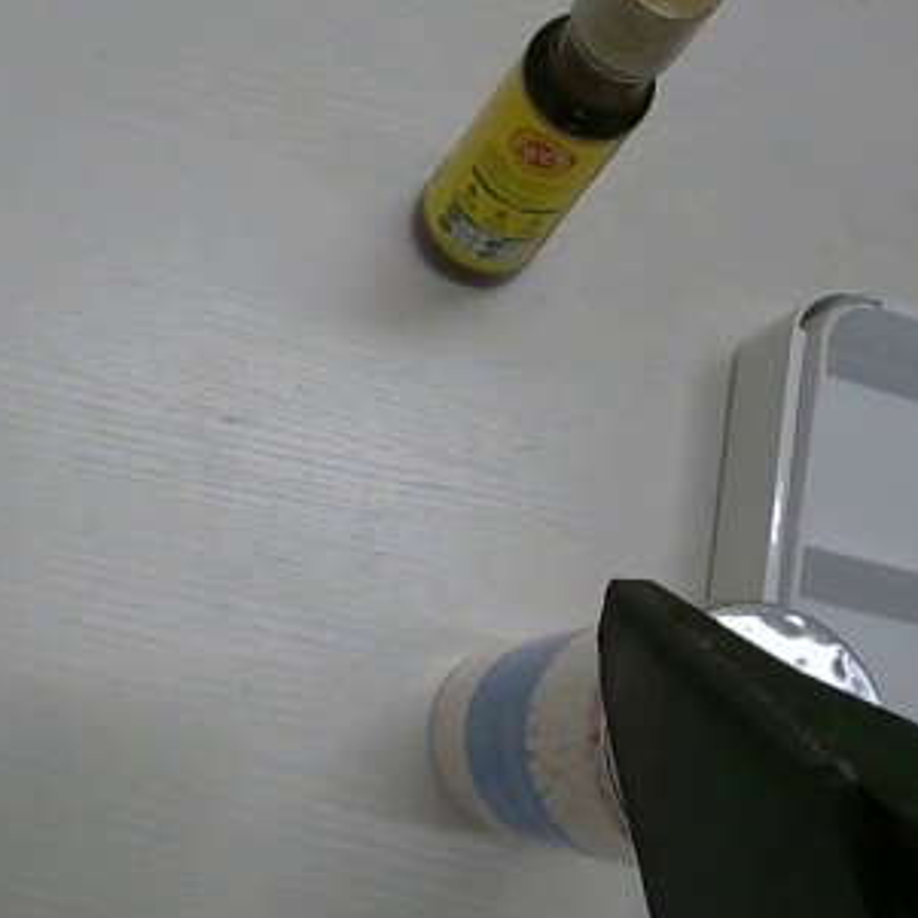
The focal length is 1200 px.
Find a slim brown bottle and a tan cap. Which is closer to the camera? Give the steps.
Slim brown bottle: at (580, 89), depth ~ 30.2 cm
Tan cap: at (641, 7), depth ~ 26.8 cm
Compare the depths: 26.8 < 30.2
Closer to the camera: tan cap
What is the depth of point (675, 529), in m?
0.404
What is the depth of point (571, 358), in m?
0.411
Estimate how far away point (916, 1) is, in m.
0.470
